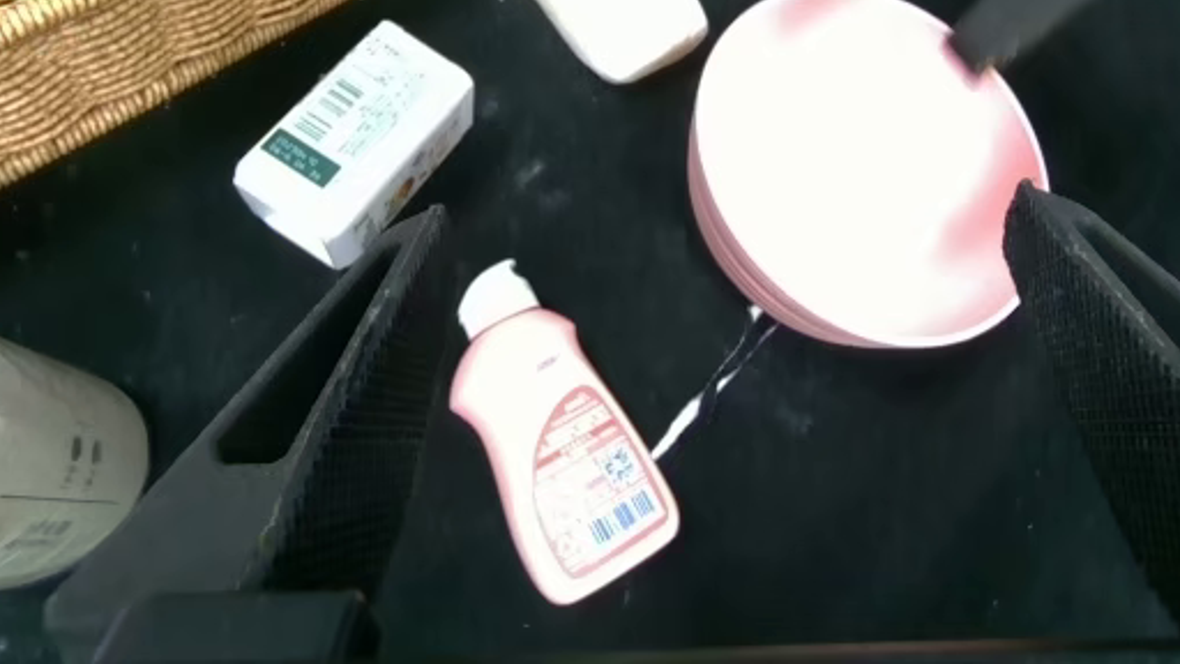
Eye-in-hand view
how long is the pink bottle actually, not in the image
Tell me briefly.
I'd guess 4.4 inches.
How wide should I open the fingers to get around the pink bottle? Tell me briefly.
It's about 1.8 inches across.
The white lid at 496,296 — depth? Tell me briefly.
The white lid at 496,296 sits about 10.5 inches away.
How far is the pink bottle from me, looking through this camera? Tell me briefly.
Somewhere near 9.6 inches.
